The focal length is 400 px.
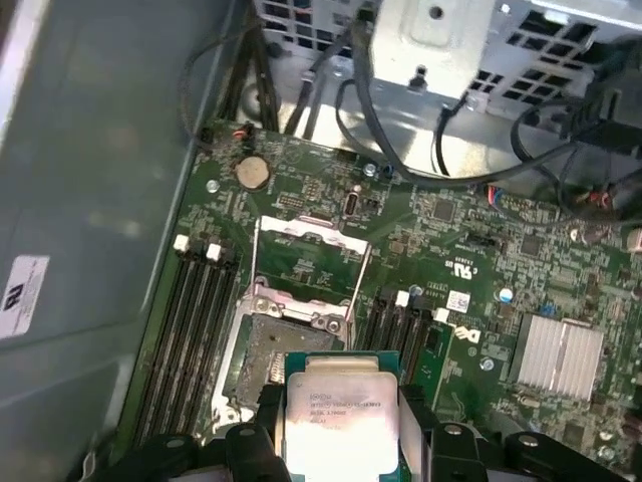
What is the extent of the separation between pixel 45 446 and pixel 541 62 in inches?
12.58

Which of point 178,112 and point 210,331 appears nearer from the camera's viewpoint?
point 178,112

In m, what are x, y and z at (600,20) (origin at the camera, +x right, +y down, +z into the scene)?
(0.127, -0.102, 0.178)

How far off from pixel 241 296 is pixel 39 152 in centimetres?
14.6

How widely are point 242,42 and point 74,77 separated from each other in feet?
0.555

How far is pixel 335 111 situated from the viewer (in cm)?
26.4

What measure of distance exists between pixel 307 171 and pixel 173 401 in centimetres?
16.6

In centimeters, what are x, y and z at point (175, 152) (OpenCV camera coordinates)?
(-8.4, -5.5, 23.2)

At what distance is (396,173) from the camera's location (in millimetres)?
254

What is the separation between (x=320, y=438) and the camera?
154 mm

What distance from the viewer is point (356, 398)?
155 millimetres

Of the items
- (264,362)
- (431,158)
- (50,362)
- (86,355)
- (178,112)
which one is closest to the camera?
(50,362)

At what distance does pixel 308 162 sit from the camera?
0.837ft

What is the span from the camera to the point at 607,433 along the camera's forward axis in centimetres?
24.0

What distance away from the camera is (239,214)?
0.254 metres

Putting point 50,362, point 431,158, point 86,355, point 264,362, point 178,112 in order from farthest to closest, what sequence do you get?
point 431,158 > point 264,362 > point 178,112 > point 86,355 > point 50,362

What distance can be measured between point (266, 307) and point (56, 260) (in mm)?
115

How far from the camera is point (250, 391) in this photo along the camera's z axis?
0.798 feet

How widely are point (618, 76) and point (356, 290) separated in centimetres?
16.9

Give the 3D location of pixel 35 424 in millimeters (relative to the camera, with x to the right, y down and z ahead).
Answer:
(-124, 78, 173)

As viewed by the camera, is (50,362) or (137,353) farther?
(137,353)

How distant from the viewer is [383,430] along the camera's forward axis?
155 millimetres

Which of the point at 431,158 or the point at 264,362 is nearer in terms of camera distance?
the point at 264,362
